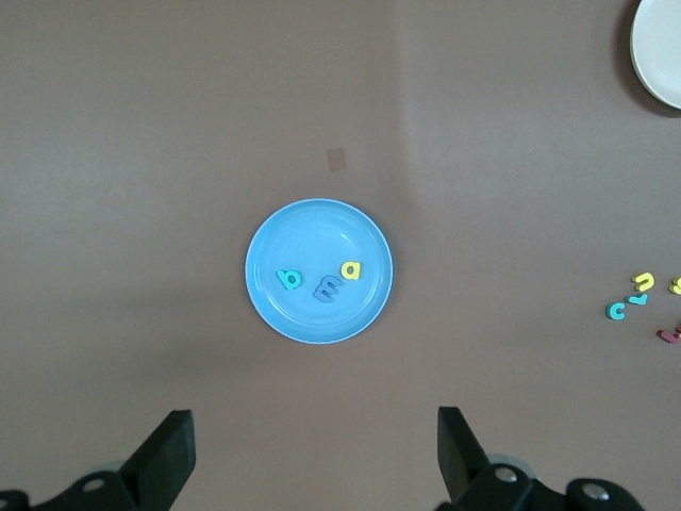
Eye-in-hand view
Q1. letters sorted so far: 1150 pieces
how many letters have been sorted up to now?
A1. 1150 pieces have been sorted so far.

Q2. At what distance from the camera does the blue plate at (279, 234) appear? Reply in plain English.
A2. The z-distance from the camera to the blue plate at (279, 234) is 0.563 metres.

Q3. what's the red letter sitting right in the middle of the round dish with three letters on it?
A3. there's no red letter on that dish, just a yellow one, a blue one and a teal one.

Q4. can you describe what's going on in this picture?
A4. a blue plate holding three small plastic letters sits near the middle of a plain greyish-brown surface. more colourful letters are scattered at the right edge, and part of a white plate shows in the top right corner. two black gripper fingers poke in from the bottom.

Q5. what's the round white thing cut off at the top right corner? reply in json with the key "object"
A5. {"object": "plate"}

